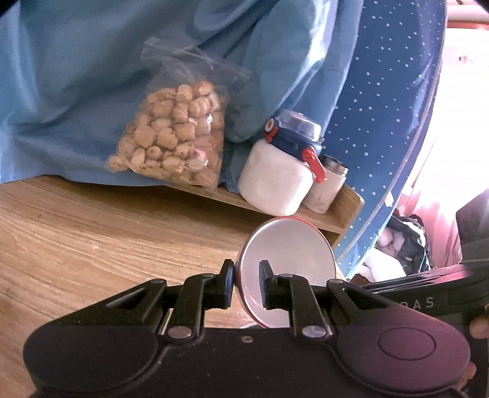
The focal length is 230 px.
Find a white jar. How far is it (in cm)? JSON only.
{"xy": [275, 181], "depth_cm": 33.1}
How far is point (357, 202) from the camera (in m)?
0.418
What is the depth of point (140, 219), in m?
0.327
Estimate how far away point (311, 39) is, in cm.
23.2
